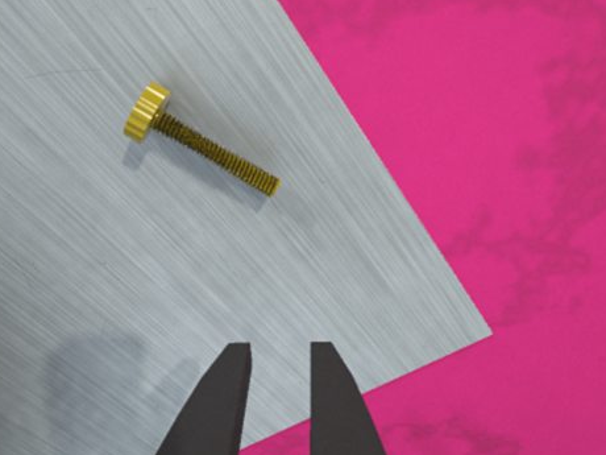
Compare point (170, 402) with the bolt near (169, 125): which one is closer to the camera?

bolt near (169, 125)

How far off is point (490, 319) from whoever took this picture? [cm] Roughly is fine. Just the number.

20

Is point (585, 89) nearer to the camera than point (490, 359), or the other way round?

point (585, 89)

